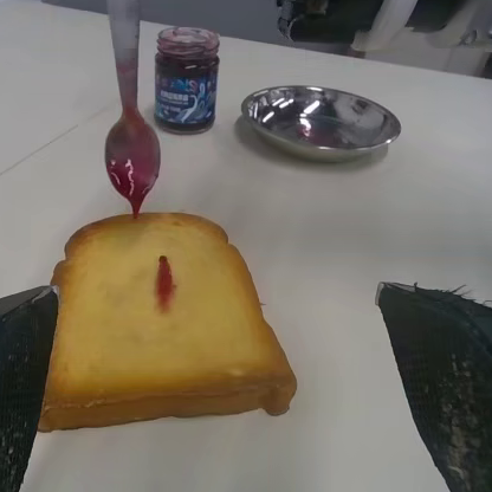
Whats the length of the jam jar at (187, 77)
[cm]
8.8
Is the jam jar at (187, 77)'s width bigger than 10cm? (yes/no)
No.
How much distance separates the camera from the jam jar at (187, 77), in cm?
39.0
